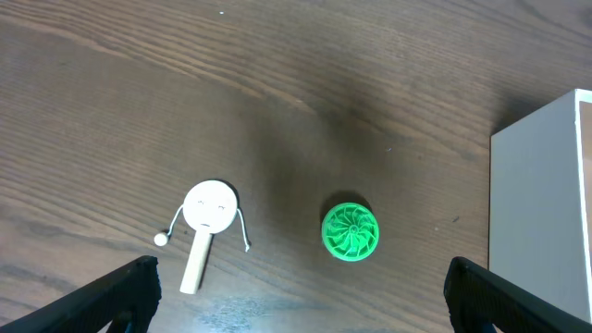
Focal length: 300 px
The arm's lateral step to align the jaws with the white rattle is 8 cm to the left.
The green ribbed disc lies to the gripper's right.
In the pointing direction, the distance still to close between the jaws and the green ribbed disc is 14 cm.
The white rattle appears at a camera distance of 28 cm.
